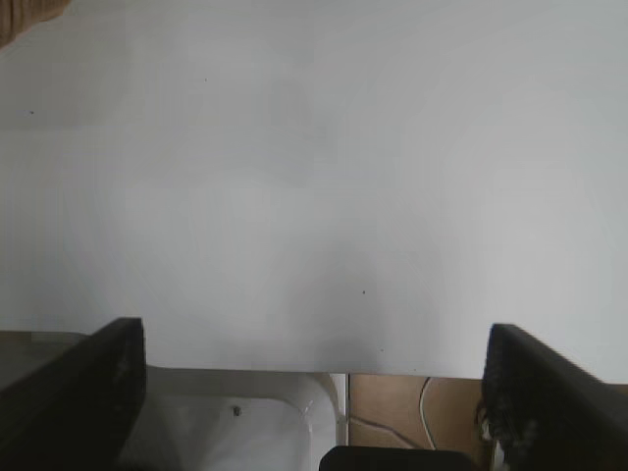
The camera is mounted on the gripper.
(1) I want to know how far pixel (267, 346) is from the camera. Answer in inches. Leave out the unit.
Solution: 12.8
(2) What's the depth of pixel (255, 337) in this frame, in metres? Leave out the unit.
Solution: 0.322
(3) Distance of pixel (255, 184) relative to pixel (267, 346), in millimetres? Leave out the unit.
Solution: 106
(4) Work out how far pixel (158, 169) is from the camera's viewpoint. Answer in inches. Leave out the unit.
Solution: 12.2
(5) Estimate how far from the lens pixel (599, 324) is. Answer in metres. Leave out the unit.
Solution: 0.299
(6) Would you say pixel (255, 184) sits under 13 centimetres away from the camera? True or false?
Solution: false
